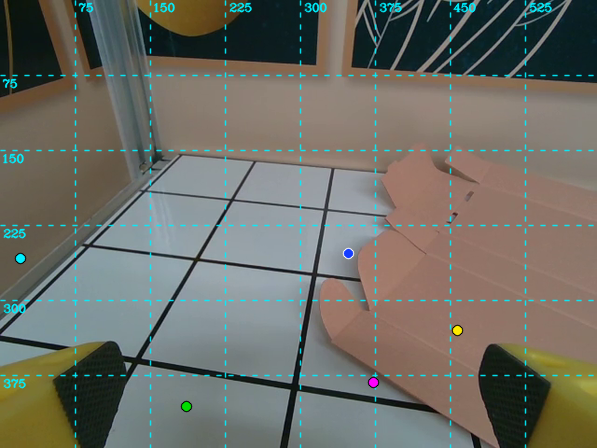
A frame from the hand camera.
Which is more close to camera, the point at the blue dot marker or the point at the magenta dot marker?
The point at the magenta dot marker
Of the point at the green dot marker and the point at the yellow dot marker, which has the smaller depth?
The point at the green dot marker
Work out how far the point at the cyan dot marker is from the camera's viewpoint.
Around 32.6cm
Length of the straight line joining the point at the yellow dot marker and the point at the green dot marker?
Around 17.7cm
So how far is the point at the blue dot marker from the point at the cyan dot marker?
Around 29.1cm
